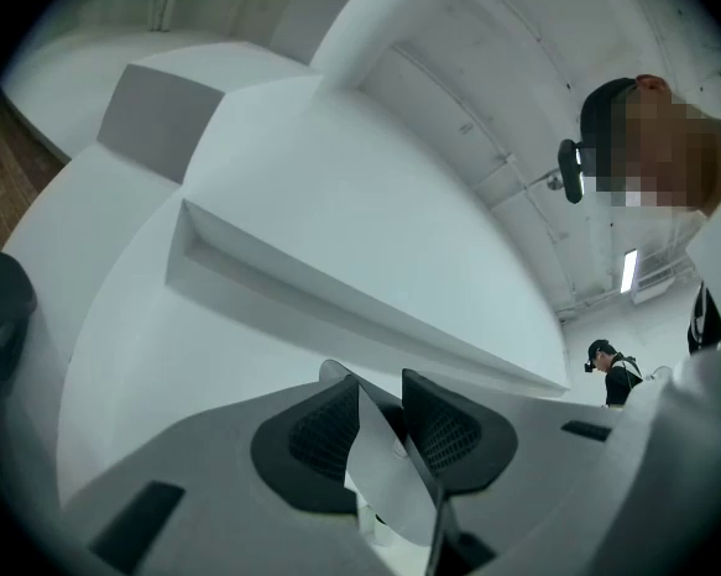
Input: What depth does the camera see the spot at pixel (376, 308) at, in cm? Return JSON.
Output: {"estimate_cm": 50.8}
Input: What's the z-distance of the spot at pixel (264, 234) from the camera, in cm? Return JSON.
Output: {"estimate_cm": 35.0}
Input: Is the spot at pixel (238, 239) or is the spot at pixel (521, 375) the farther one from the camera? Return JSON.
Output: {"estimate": "spot at pixel (521, 375)"}
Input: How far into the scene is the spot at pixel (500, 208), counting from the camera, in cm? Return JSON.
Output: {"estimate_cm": 138.5}
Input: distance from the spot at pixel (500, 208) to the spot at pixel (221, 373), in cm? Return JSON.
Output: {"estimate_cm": 212.4}
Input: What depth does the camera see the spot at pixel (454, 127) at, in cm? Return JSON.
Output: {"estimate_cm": 106.6}
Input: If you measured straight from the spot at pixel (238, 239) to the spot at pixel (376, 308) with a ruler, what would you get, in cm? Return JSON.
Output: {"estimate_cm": 38.0}
